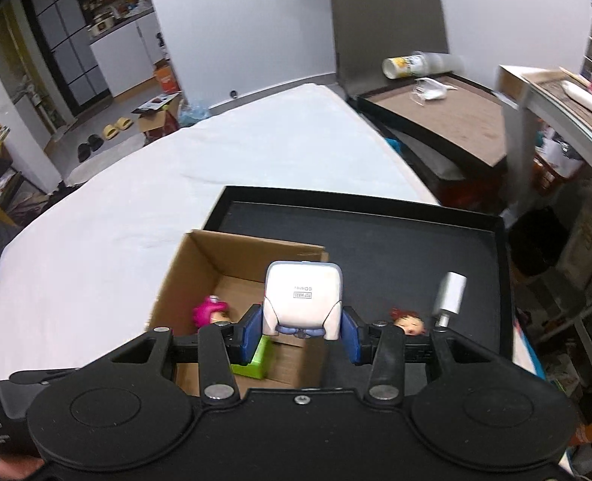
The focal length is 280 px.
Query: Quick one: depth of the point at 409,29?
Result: 586 millimetres
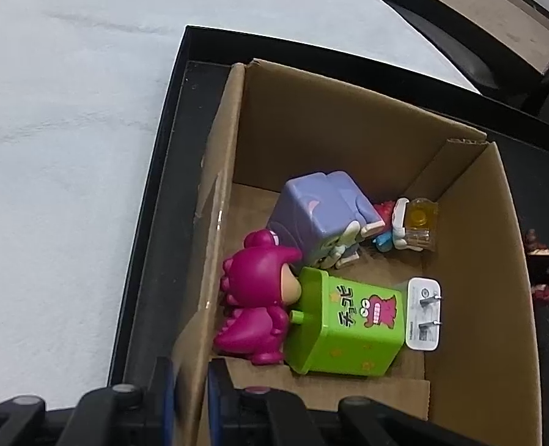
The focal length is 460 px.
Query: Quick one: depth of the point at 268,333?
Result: 209 millimetres
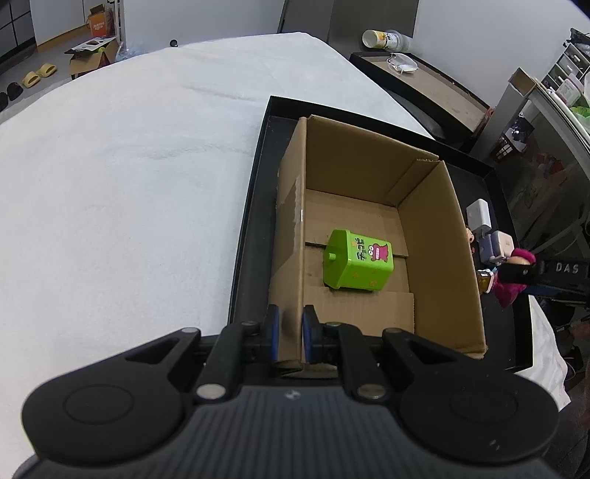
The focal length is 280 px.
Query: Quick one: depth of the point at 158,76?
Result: 359 millimetres
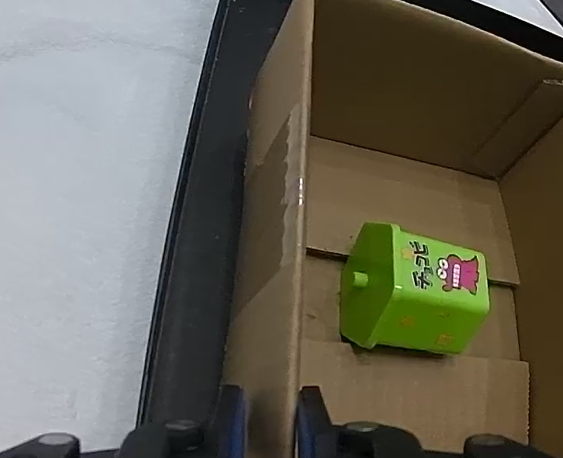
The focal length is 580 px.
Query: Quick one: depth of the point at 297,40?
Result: 201 millimetres
